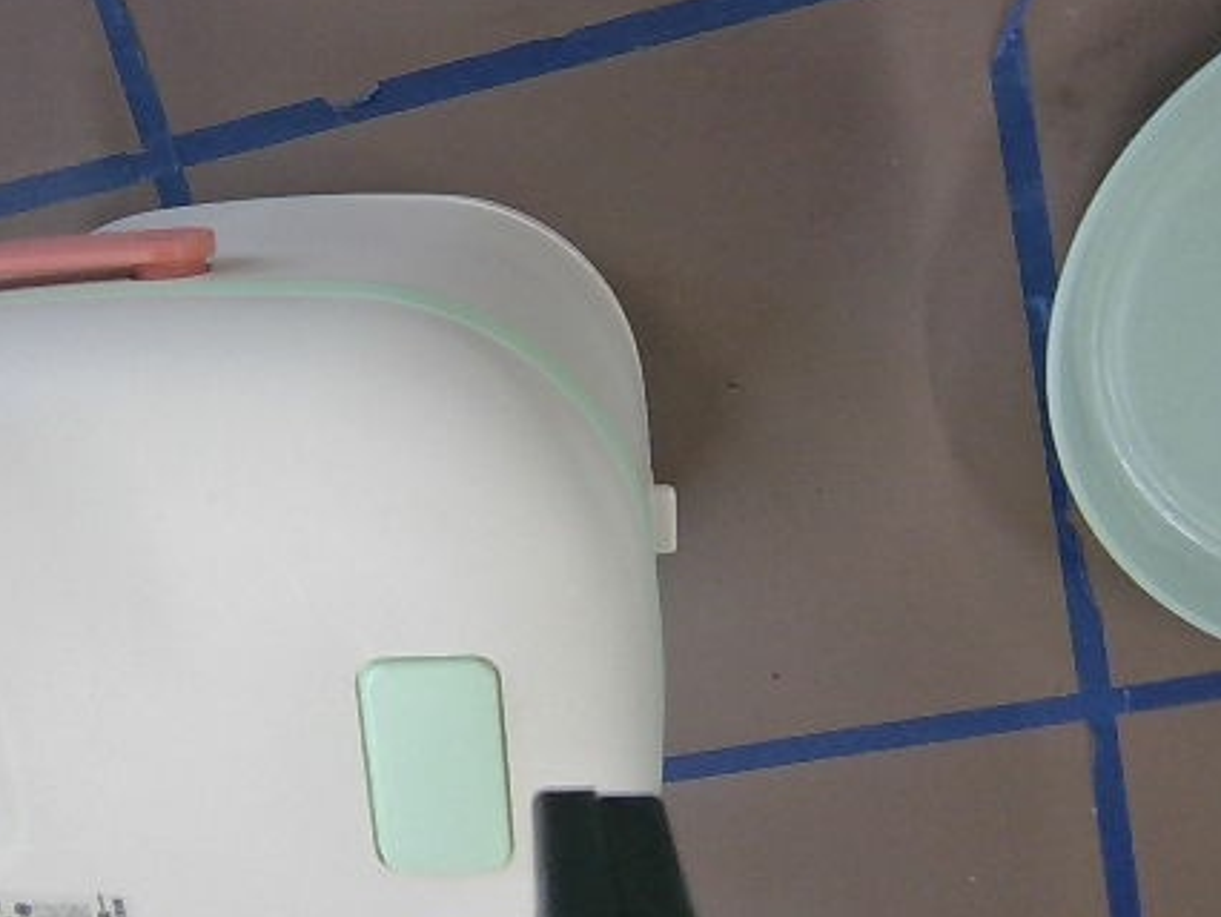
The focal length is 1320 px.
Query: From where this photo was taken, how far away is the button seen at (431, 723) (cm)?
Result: 23.5
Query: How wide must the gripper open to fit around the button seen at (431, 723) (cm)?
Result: 2.5
